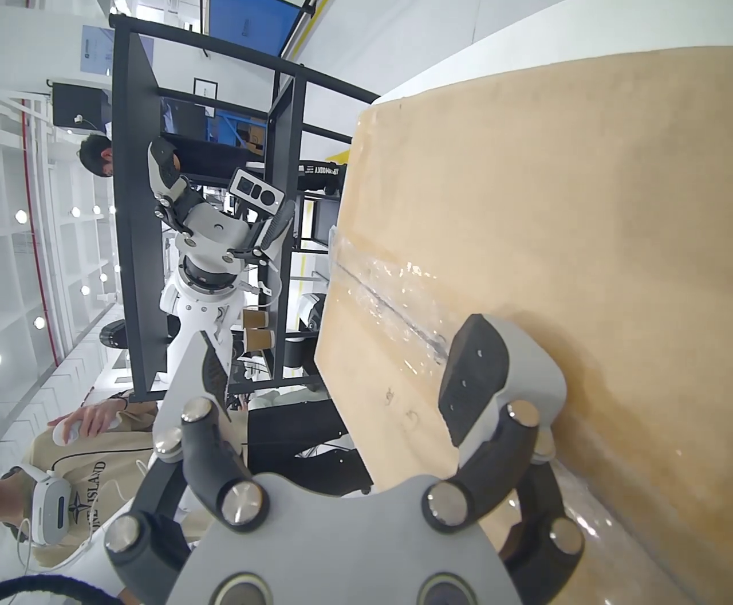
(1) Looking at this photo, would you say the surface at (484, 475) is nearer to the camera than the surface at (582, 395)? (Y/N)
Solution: Y
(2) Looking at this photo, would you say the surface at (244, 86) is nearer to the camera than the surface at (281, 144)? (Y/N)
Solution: N
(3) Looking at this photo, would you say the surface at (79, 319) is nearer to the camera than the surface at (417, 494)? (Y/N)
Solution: N
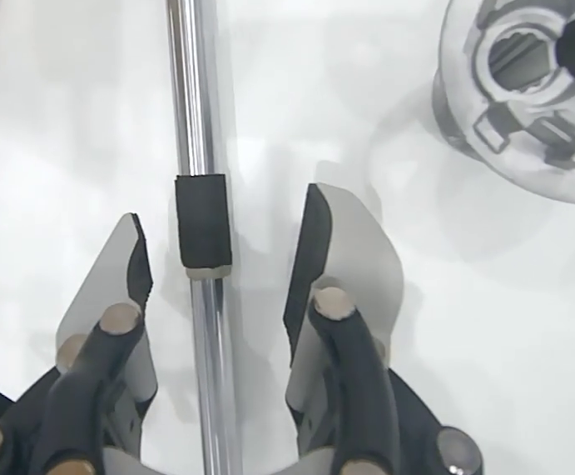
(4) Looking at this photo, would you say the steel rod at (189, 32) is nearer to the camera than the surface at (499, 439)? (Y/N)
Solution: Y
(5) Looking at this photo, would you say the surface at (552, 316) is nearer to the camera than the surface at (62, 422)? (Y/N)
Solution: N
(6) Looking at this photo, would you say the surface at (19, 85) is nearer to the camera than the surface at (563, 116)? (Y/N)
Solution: N
